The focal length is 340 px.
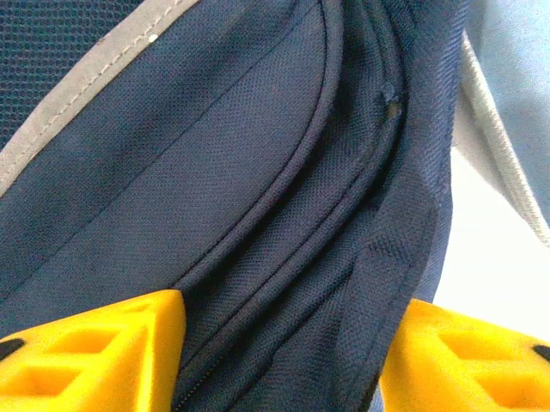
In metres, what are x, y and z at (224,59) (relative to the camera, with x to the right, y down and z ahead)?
(-0.015, -0.043, 0.100)

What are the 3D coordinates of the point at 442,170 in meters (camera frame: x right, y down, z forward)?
(0.038, -0.008, 0.075)

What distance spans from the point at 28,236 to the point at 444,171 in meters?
0.12

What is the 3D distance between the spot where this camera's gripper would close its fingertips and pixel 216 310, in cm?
1.8

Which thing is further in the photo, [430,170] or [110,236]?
[110,236]

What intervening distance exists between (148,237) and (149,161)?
24 mm

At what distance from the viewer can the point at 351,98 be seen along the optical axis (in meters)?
0.10

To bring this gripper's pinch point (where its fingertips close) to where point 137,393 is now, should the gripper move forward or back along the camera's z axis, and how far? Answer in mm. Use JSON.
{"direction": "back", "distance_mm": 29}

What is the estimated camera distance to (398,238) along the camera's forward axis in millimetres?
76

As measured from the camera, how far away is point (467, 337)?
7.0cm

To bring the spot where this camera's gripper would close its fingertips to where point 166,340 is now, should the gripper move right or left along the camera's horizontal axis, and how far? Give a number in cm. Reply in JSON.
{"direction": "left", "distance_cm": 2.7}

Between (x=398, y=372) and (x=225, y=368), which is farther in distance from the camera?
(x=225, y=368)

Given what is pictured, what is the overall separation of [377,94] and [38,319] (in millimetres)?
130

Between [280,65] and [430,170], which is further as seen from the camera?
[280,65]

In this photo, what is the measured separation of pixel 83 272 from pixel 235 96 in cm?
7.4

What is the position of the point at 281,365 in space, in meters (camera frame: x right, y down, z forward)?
(0.002, 0.046, 0.095)

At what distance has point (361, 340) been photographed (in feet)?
0.24

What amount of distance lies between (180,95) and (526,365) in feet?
0.34

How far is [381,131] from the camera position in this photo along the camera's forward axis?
97 mm

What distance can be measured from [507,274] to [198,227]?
0.13 m

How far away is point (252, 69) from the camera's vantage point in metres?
0.10

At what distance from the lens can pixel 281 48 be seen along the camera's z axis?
102mm

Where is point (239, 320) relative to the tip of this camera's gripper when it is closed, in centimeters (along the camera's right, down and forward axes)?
(-1.1, 0.3, 0.0)

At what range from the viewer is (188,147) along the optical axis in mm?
104

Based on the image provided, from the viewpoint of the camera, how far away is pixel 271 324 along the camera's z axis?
97 mm
